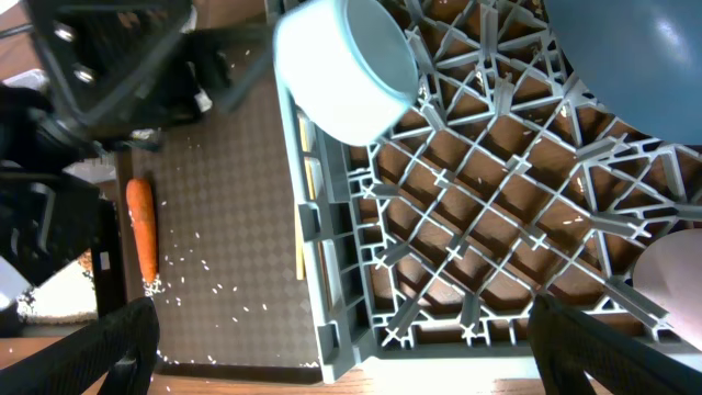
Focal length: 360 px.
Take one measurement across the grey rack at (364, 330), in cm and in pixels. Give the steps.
Actual size ≈ 28.8 cm
Edges: (294, 195), (682, 175)
Apparent size = √((682 − 294)² + (195 − 175)²) = 389 px
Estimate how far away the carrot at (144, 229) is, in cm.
46.5
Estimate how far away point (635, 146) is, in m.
0.268
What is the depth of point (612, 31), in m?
0.171
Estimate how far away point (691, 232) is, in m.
0.244
